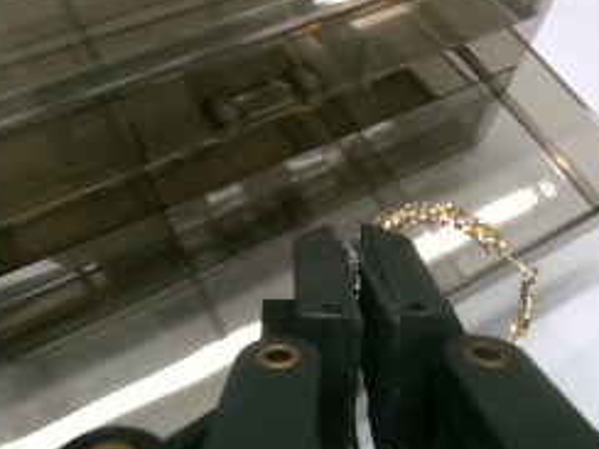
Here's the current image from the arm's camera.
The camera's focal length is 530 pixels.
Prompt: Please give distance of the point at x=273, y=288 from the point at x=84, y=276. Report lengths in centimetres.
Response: 7.1 cm

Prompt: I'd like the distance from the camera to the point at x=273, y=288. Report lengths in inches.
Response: 8.3 in

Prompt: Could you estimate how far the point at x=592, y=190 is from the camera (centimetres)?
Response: 19.6 cm

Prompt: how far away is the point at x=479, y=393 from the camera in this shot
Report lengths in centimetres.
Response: 6.3 cm

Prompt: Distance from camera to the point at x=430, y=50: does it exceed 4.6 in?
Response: yes

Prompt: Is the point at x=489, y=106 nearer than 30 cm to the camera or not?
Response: yes

